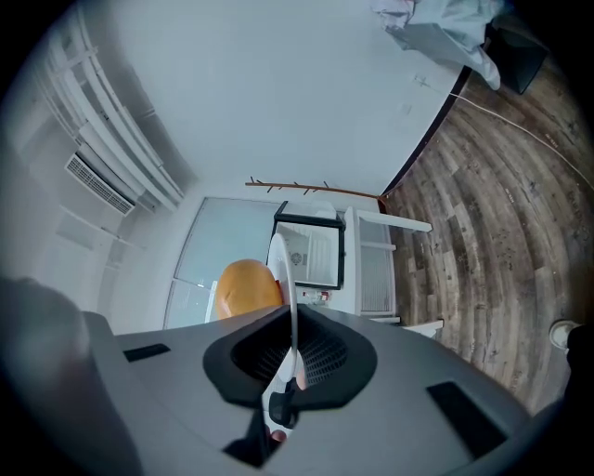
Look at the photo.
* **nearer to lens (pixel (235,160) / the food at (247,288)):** The food at (247,288)
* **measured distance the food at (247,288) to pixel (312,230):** 0.87 m
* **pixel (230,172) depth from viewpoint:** 1.50 m
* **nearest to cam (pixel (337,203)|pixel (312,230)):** Pixel (312,230)
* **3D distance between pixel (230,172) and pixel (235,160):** 0.21 m
